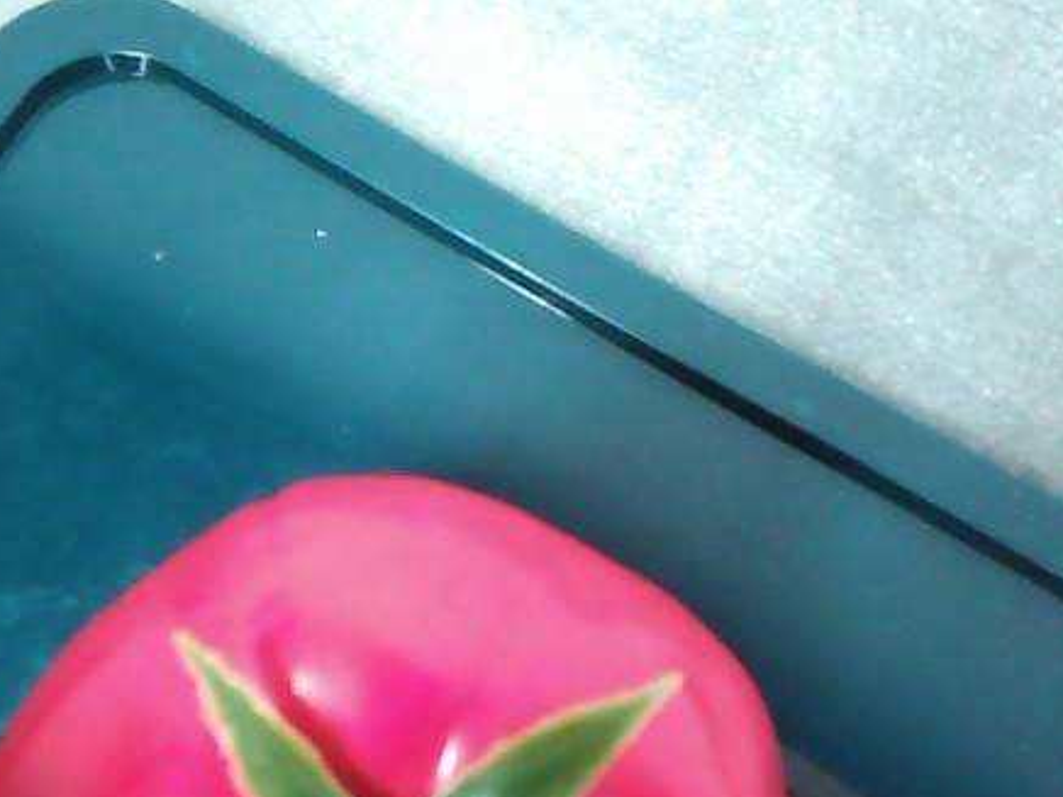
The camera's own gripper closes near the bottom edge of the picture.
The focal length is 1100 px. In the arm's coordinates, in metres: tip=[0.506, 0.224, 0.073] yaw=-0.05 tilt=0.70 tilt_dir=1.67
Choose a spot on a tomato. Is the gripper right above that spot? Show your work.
Tomato: pixel (396, 634)
Going straight down, the gripper lands at: (379, 763)
Gap right in the image ~ 0.004 m
Gap up in the image ~ 0.008 m
Image right, in the arm's axes = (cos(yaw), sin(yaw)) = (cos(-0.05), sin(-0.05)) = (0.999, -0.050)
Image up, in the arm's axes = (-sin(yaw), cos(yaw)) = (0.050, 0.999)
Move = gap right * image right + gap up * image up = 0.004 * (0.999, -0.050) + 0.008 * (0.050, 0.999) = (0.004, 0.008) m
New position = tip + move = (0.506, 0.224) + (0.004, 0.008) = (0.510, 0.232) m
Length of the move = sqrt(0.004**2 + 0.008**2) = 0.009 m
Lined up (within 0.02 m)? 0.009 < 0.02, so yes
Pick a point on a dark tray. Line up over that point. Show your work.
Dark tray: pixel (147, 283)
Going straight down, the gripper lands at: (379, 763)
Gap right in the image ~ -0.039 m
Gap up in the image ~ 0.072 m
Image right, in the arm's axes = (cos(yaw), sin(yaw)) = (cos(-0.05), sin(-0.05)) = (0.999, -0.050)
Image up, in the arm's axes = (-sin(yaw), cos(yaw)) = (0.050, 0.999)
Move = gap right * image right + gap up * image up = -0.039 * (0.999, -0.050) + 0.072 * (0.050, 0.999) = (-0.035, 0.074) m
New position = tip + move = (0.506, 0.224) + (-0.035, 0.074) = (0.471, 0.298) m
Length of the move = sqrt((-0.035)**2 + 0.074**2) = 0.082 m
Lined up before the move (within 0.02 m)? 0.082 >= 0.02, so no
